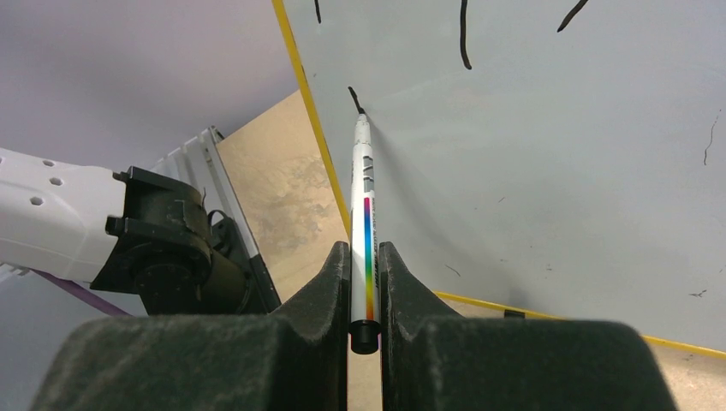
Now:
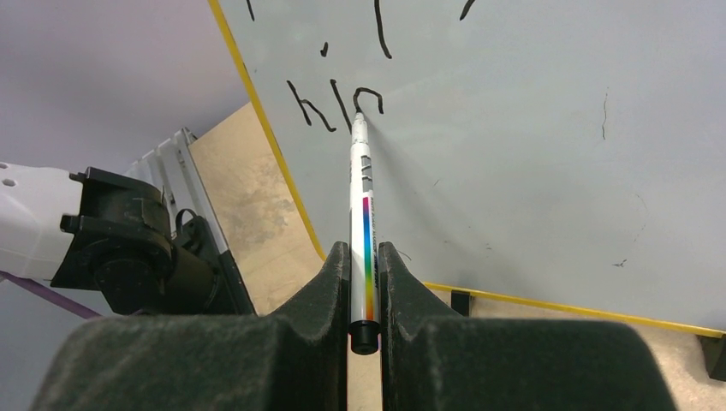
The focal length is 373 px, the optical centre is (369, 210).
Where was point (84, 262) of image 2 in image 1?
[125, 266]
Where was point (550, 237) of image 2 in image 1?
[622, 262]
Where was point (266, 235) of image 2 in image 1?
[299, 241]
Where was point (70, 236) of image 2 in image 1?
[114, 239]
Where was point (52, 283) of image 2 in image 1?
[92, 286]
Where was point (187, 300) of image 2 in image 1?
[221, 305]
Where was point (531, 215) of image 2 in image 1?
[603, 238]
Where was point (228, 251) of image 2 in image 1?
[258, 255]
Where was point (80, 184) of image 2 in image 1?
[123, 184]
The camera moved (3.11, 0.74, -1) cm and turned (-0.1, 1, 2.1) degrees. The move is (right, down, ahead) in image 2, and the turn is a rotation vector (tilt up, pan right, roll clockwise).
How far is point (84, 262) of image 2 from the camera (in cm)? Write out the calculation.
Same point in image 1: (125, 266)
Lens distortion: small
Corrected for the turn = (125, 266) rotated by (0.1, -1, -2.1) degrees = (118, 275)
Shift in x = 118 - 84 = 34 px
Pixels from centre = 118 - 369 = -251 px
Depth = (focal length * move right - pixels from centre * move ahead) / shift = (373 * 3.11 - (-251) * (-1)) / 34 = (1160.03 - 251) / 34 = 909.03 / 34 = 26.7 cm
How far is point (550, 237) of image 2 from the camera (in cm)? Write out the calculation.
Same point in image 1: (622, 262)
Lens distortion: small
Corrected for the turn = (622, 262) rotated by (0.1, -1, -2.1) degrees = (614, 252)
Shift in x = 614 - 550 = 64 px
Pixels from centre = 614 - 369 = 245 px
Depth = (focal length * move right - pixels from centre * move ahead) / shift = (373 * 3.11 - 245 * (-1)) / 64 = (1160.03 - (-245)) / 64 = 1405.03 / 64 = 22.0 cm
